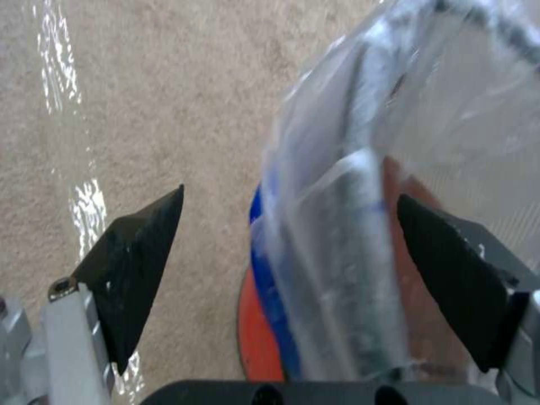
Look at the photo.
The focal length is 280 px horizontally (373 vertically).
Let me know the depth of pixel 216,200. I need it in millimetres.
Its depth is about 357 mm.
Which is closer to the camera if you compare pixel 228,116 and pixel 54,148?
Pixel 54,148, it seems.
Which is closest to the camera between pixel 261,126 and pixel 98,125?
pixel 98,125
